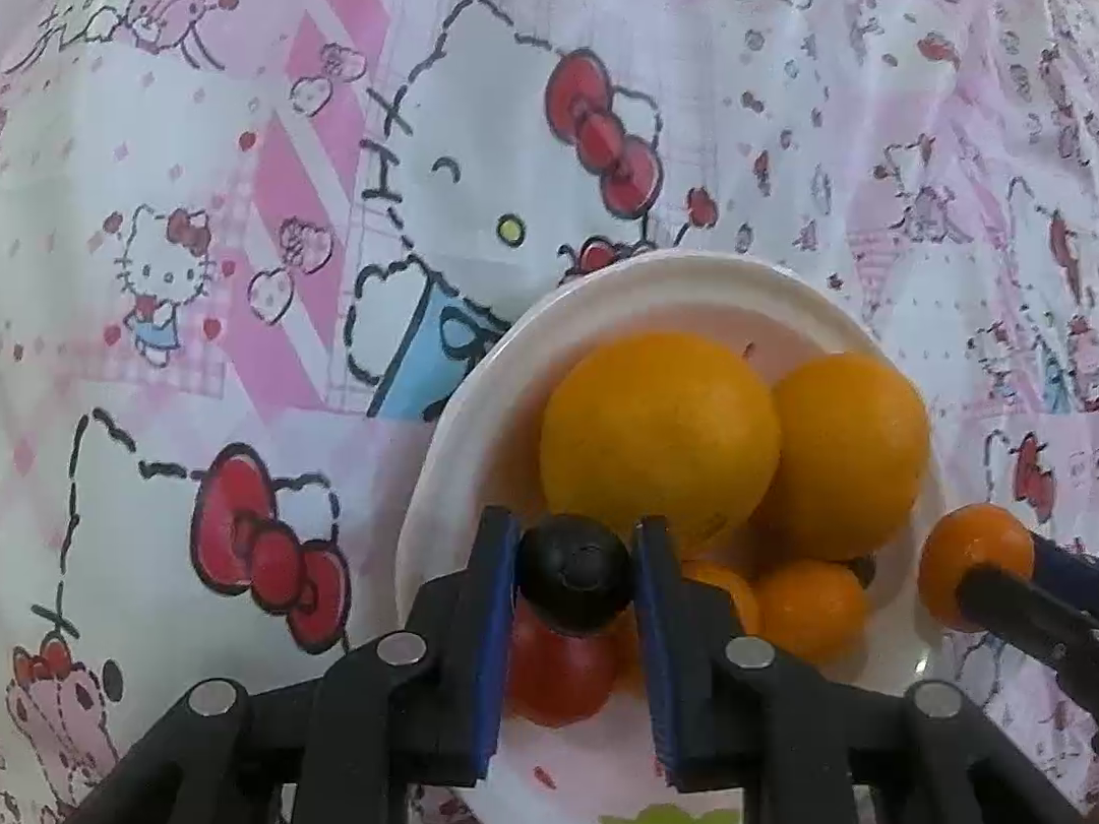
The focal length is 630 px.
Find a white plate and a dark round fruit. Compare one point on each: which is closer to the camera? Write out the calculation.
White plate: at (467, 425), depth ≈ 14.6 cm
Dark round fruit: at (575, 562), depth ≈ 10.7 cm
Depths: 10.7 < 14.6
Answer: dark round fruit
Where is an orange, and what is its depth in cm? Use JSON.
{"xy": [970, 557], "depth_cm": 15.7}
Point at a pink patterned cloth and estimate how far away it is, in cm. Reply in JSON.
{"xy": [162, 181], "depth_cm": 12.0}
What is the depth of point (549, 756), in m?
0.150
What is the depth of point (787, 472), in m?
0.167
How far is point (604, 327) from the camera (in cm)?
16.8
